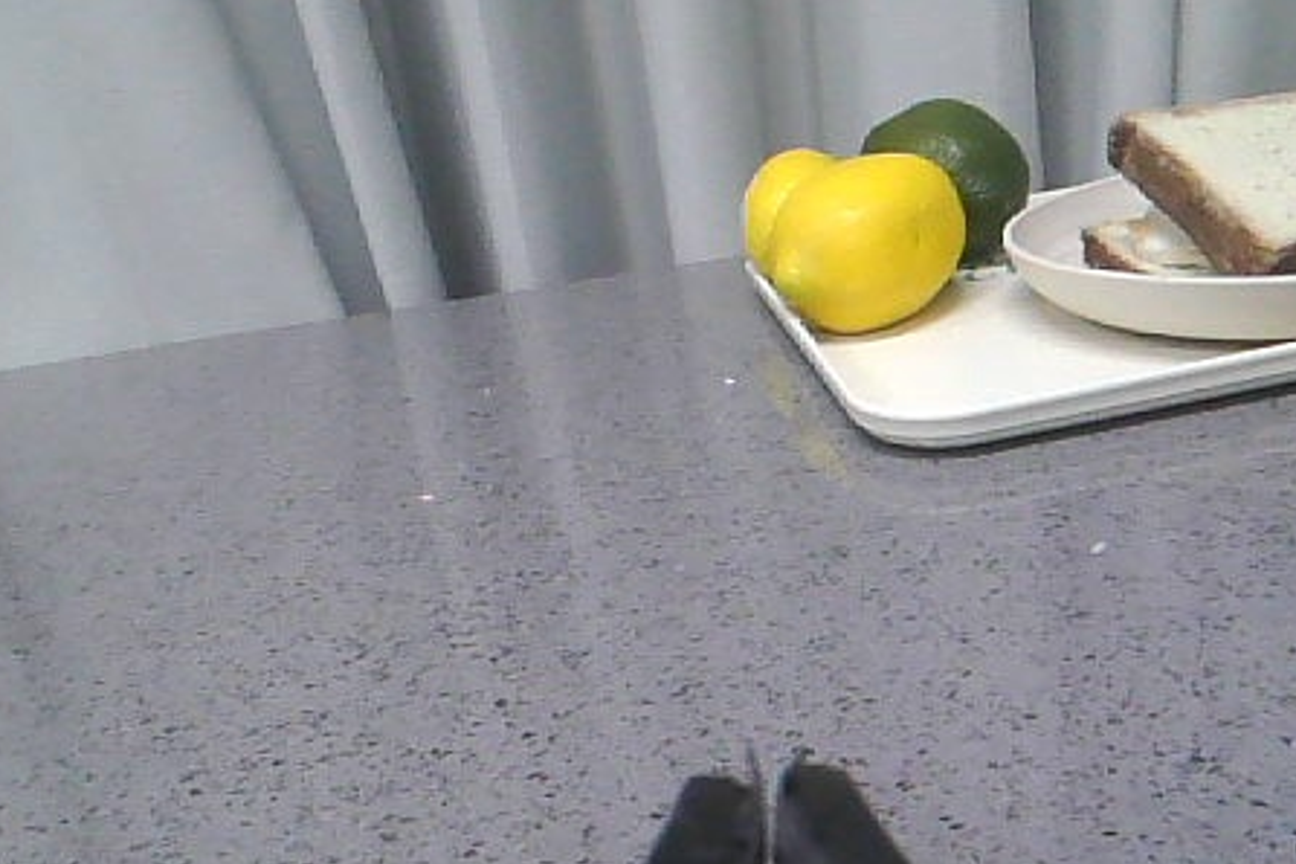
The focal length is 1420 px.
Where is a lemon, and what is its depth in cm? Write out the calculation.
Location: (865, 236)
Endpoints: (777, 286), (959, 195)
Size in pixels = sqrt((959 - 777)^2 + (286 - 195)^2) = 203 px
True size ≈ 7.8 cm
Depth = focal length * true size / size in pixels = 1420 * 7.8 / 203 = 54.6 cm
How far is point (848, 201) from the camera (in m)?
0.51
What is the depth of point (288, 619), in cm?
37.7
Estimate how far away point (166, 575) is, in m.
0.42
